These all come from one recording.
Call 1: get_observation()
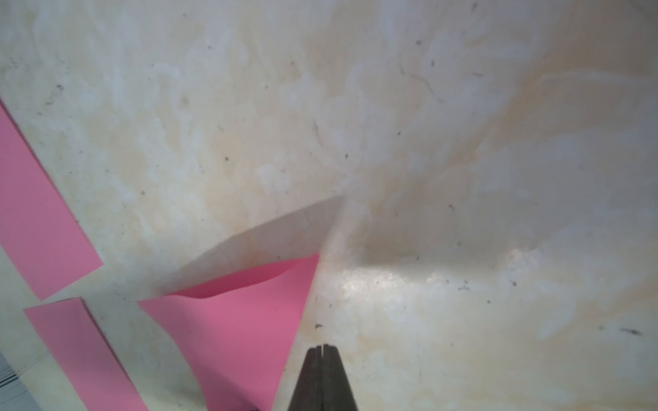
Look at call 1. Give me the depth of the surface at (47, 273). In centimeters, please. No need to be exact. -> 25 centimetres
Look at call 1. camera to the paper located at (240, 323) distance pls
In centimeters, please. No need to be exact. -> 16 centimetres
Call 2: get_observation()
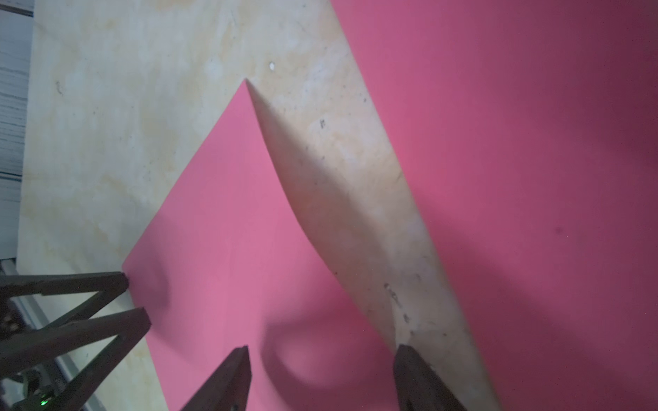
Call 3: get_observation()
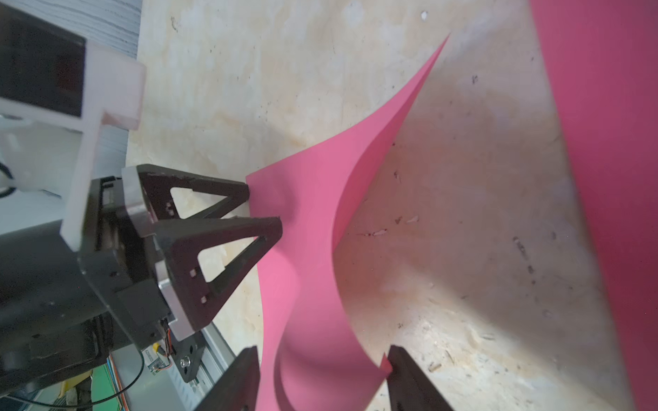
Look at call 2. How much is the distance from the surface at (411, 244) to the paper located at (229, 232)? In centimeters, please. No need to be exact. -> 10 centimetres
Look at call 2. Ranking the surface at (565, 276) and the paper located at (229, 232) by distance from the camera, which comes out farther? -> the paper located at (229, 232)
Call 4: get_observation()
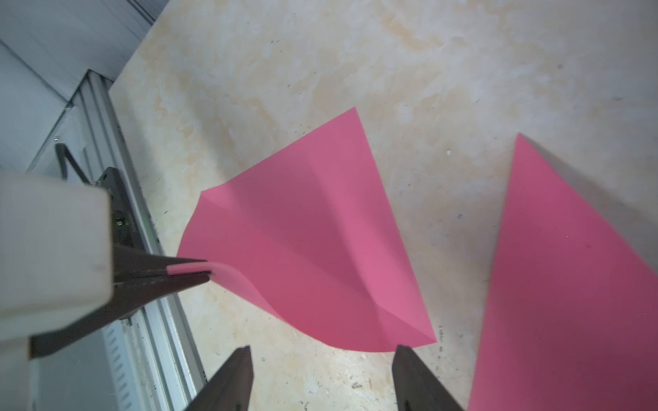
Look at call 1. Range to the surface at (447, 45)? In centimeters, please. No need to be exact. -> 9 centimetres
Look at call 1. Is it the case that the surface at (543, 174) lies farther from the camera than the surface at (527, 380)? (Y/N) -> N
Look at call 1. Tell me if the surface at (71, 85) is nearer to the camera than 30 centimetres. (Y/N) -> Y
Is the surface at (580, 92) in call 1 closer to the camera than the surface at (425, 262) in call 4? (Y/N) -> Y
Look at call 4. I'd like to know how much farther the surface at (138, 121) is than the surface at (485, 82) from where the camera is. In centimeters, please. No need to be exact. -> 17 centimetres
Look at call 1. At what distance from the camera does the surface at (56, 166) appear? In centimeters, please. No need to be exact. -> 19 centimetres
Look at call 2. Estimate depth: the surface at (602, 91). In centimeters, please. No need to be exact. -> 7 centimetres
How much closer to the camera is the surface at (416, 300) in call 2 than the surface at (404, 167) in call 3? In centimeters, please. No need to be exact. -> 5 centimetres
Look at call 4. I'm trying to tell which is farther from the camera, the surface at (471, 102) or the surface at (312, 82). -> the surface at (312, 82)
